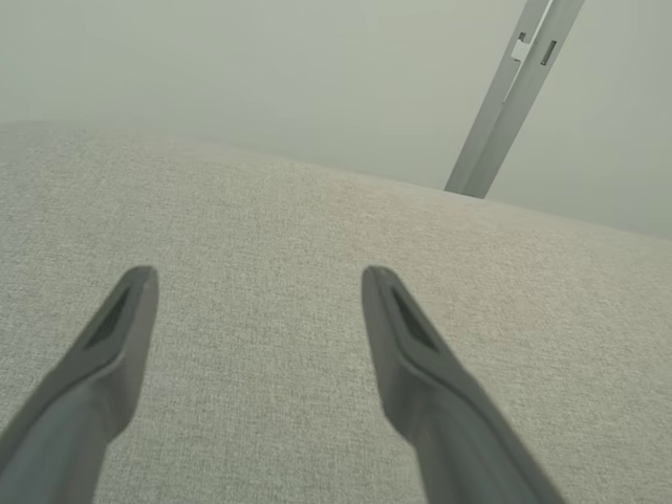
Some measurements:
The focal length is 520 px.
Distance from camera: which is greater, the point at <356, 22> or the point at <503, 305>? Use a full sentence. As for the point at <356, 22> and the point at <503, 305>, the farther away is the point at <356, 22>.
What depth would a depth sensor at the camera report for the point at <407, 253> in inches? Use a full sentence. The z-distance from the camera to the point at <407, 253> is 15.8 inches.
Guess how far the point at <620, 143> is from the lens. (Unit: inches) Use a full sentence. The point at <620, 143> is at a depth of 34.3 inches.
